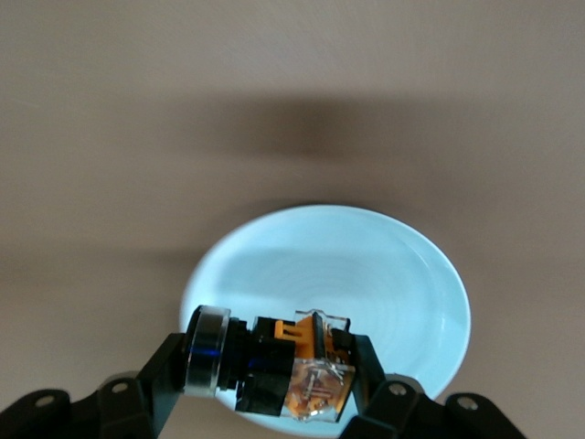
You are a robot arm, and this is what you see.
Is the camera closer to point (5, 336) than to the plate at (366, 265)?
no
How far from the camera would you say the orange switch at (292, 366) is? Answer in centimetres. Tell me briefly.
The depth is 13.6 centimeters.
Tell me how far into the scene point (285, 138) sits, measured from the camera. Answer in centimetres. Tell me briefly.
It's roughly 20.8 centimeters from the lens.
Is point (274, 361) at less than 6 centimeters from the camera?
no
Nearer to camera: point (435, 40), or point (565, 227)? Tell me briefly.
That's point (435, 40).
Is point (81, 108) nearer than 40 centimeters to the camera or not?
yes
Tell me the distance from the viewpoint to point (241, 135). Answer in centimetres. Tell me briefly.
I'd estimate 20.8 centimeters.
